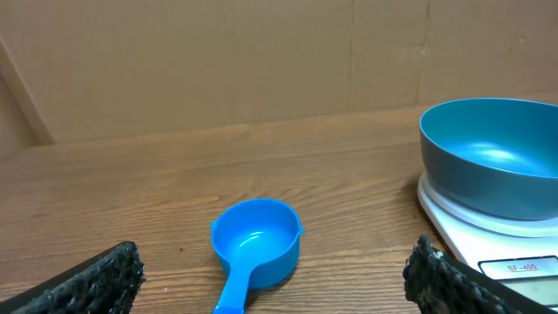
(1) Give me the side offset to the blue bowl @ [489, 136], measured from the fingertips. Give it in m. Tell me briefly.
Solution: Maybe 0.262 m right.
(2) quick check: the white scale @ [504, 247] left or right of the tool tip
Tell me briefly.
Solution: The white scale? right.
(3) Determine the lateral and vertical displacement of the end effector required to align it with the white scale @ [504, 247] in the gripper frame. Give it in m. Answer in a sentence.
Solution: It's 0.206 m right and 0.114 m down in the gripper's frame.
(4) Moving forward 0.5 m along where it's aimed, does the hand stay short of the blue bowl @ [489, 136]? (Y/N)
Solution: N
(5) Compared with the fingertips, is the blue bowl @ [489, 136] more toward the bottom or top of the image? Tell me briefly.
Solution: The blue bowl @ [489, 136] is nearer the top of the image than the fingertips.
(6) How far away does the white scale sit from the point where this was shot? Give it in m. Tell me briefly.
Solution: Roughly 0.256 m from the viewpoint.
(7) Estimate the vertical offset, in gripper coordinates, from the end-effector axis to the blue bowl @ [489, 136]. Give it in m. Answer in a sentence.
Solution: The up/down offset of the blue bowl @ [489, 136] from the tool axis, in gripper coordinates, is 0.059 m down.
